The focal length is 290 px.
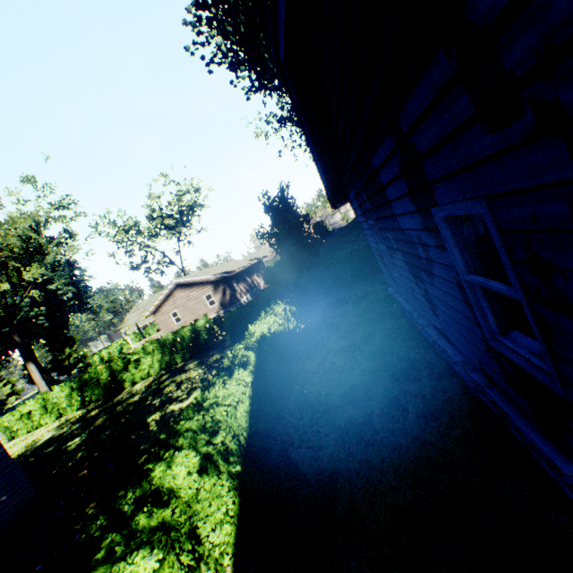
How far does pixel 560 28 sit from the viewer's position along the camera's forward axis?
0.99 metres

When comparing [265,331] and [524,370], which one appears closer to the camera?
[524,370]

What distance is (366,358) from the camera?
27.4ft

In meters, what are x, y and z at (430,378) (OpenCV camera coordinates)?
(3.10, 1.98, 6.18)

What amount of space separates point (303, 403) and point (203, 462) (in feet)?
11.9

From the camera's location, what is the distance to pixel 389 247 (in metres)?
6.44

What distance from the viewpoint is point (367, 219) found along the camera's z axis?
7.66 metres

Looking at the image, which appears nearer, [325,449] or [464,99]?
[464,99]

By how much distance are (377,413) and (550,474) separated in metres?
2.87

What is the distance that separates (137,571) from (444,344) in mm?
5271

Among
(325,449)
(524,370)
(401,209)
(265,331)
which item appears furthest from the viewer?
(265,331)

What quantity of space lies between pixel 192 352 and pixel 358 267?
42.6 feet

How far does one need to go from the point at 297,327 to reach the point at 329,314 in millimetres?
2085

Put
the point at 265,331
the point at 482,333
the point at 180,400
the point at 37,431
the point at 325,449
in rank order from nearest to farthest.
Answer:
1. the point at 482,333
2. the point at 325,449
3. the point at 265,331
4. the point at 180,400
5. the point at 37,431

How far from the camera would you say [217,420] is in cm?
549

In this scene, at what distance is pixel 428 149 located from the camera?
2359 mm

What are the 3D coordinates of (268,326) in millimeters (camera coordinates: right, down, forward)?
(-685, 1487, 10695)

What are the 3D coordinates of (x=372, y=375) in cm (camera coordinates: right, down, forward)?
(220, 229, 737)

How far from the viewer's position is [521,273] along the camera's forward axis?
190 cm

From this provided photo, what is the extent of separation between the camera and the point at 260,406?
666 centimetres

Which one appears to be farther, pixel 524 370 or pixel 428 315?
pixel 428 315

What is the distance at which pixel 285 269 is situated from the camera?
20.9 metres

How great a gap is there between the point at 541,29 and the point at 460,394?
224 inches
